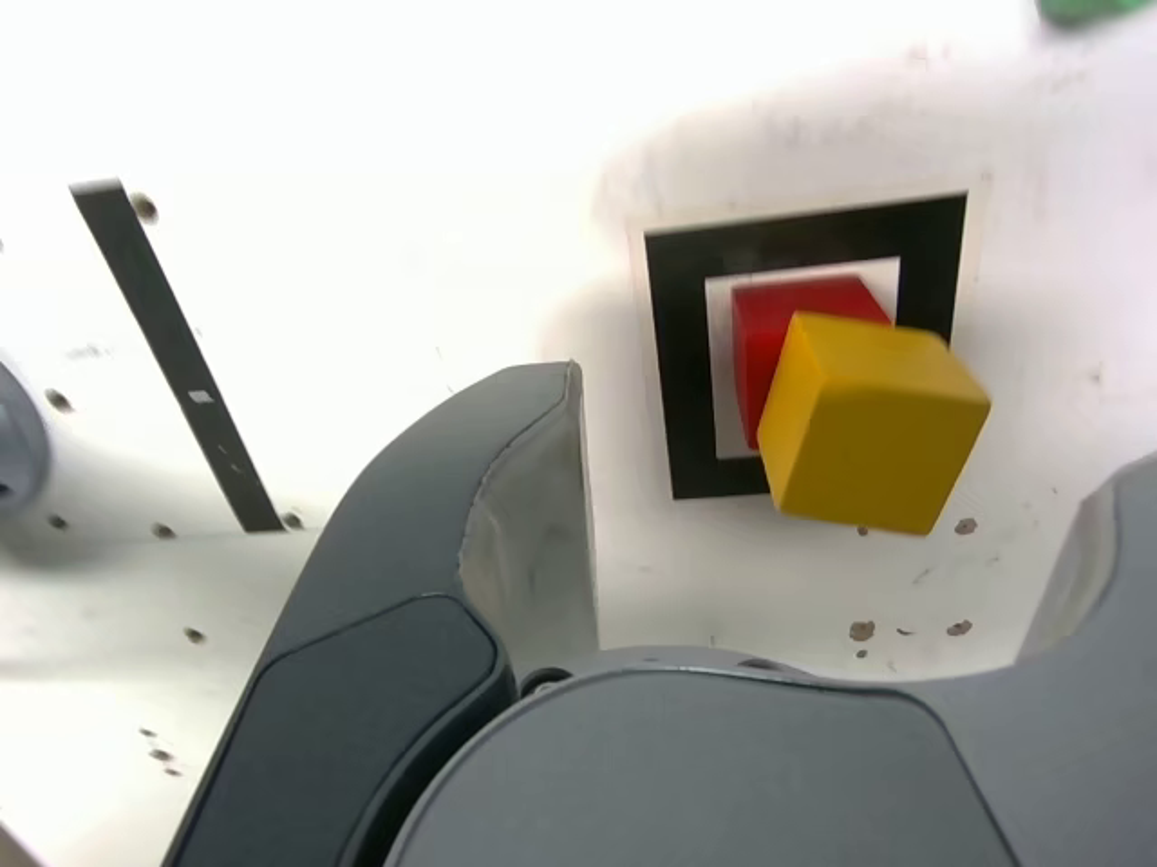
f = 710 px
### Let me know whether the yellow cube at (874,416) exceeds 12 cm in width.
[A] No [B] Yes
A

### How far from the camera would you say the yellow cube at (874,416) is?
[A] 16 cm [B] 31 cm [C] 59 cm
A

